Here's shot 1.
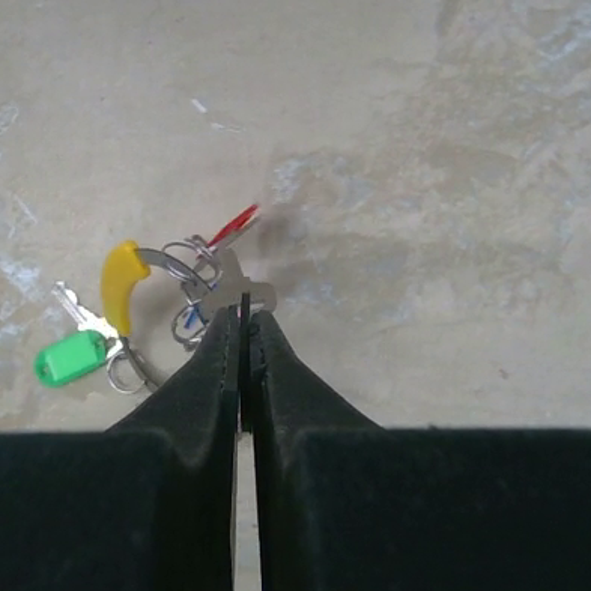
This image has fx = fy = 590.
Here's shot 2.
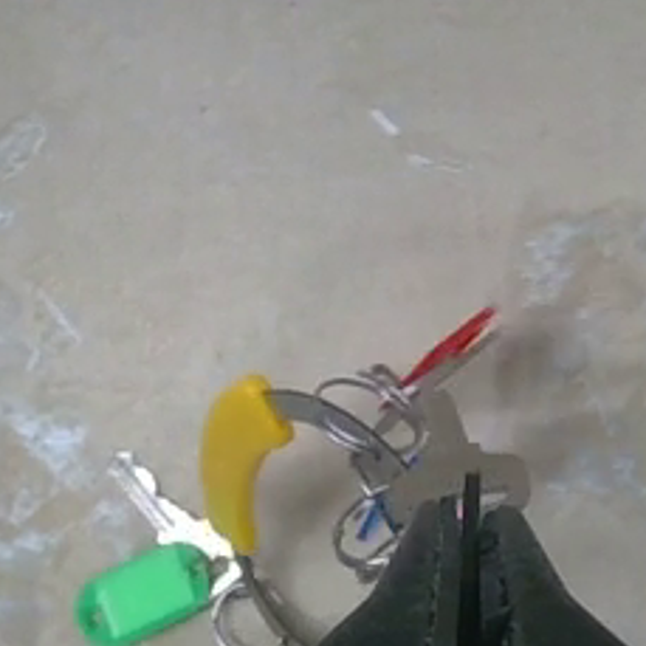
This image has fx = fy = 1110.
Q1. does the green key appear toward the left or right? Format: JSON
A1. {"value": "left"}

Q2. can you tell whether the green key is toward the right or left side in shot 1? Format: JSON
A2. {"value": "left"}

